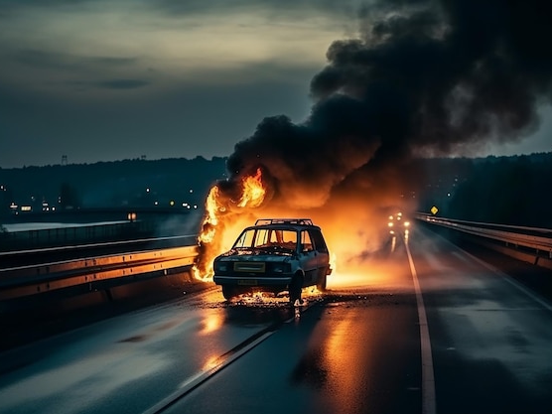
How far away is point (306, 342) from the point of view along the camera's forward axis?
1373 centimetres

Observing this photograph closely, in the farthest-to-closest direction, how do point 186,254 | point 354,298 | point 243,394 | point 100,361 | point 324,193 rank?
point 324,193, point 186,254, point 354,298, point 100,361, point 243,394

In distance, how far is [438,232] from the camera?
73851 mm

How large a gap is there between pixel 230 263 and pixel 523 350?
835cm

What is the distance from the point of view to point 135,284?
20526 millimetres

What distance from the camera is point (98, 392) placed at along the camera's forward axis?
31.6ft

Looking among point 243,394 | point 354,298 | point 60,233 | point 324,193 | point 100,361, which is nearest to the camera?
point 243,394

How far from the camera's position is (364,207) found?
126 ft

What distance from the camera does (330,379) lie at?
10454 mm

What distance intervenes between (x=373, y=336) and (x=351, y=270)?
670 inches

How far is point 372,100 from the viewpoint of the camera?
115 feet

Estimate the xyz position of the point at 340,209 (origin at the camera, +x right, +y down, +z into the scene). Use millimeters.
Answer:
(2652, 123, 37691)

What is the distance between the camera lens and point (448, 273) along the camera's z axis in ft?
95.8

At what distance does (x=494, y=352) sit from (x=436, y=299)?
7.92 metres

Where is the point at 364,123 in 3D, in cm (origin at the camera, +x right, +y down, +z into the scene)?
(336, -315, 3442)

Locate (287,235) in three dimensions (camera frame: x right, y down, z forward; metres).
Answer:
(0.30, 0.76, 23.93)

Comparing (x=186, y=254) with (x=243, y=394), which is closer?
(x=243, y=394)

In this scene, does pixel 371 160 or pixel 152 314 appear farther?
pixel 371 160

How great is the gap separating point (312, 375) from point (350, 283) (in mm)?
14772

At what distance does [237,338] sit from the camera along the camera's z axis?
46.4 ft

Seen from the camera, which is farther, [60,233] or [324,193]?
[60,233]

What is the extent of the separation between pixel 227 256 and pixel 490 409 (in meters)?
11.8

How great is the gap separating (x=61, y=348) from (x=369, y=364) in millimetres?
4545
